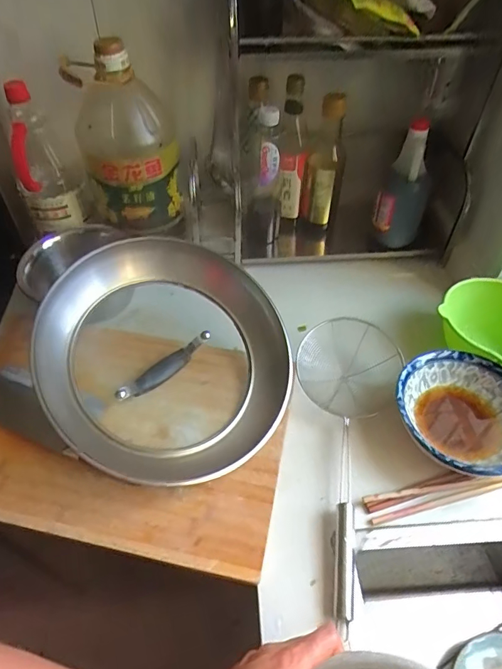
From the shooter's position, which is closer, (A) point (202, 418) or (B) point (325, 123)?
(A) point (202, 418)

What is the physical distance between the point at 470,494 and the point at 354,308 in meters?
0.37

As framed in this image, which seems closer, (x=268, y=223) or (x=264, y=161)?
(x=264, y=161)

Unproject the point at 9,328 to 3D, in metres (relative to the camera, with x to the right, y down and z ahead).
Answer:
(-0.379, -0.009, 0.700)

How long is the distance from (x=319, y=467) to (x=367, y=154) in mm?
581

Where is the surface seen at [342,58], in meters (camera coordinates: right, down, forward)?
(0.130, -0.395, 0.639)

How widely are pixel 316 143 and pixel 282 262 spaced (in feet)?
0.69

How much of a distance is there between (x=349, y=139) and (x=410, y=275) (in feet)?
0.89

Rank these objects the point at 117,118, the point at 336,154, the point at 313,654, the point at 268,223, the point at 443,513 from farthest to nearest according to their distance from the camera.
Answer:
the point at 268,223 > the point at 336,154 > the point at 117,118 > the point at 443,513 > the point at 313,654

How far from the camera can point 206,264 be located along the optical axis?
63.1 cm

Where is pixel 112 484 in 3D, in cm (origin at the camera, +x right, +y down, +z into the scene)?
(-17.2, 18.6, 55.2)

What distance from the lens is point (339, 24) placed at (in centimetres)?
59.4

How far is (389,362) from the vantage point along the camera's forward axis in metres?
0.66

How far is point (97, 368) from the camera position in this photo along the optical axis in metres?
0.66

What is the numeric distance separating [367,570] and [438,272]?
52.7 centimetres

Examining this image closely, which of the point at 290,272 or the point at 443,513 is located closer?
the point at 443,513

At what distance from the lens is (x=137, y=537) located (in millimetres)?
510

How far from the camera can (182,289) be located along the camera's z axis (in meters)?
0.65

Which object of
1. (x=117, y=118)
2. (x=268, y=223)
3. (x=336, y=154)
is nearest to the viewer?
(x=117, y=118)

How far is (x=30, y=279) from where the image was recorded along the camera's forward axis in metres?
0.69

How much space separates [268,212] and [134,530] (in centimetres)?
56.6

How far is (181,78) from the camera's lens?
0.76 meters

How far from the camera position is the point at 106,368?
2.173ft
